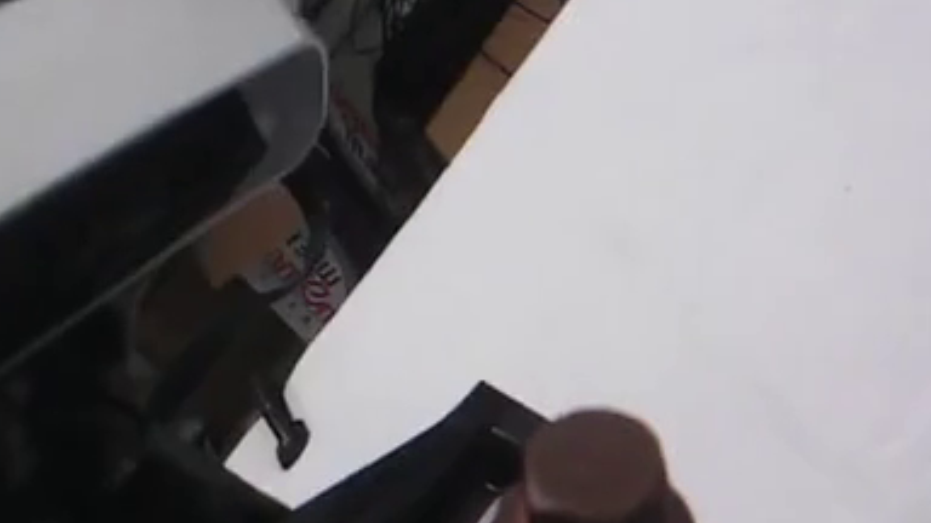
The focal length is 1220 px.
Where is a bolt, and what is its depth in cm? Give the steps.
Position in the image: (597, 492)
Edges: (527, 499), (667, 499)
Span in the image = 667 - 527 = 140 px
True span ≈ 1.2 cm
Distance from the camera = focal length * true span / span in the image = 1220 * 1.2 / 140 = 10.5 cm
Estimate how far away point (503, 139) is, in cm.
65.9
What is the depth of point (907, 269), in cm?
46.4
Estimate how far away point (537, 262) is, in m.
0.59
